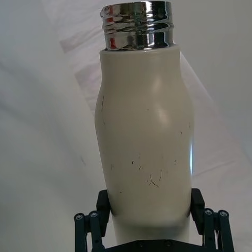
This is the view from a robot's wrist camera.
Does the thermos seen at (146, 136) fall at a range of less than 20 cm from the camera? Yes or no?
yes
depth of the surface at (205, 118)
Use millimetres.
approximately 542 mm
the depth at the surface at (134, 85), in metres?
approximately 0.110 m
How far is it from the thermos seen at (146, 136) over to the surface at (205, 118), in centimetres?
approximately 47.4 cm
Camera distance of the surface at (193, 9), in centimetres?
approximately 67.2 cm
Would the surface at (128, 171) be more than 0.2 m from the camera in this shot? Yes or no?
no
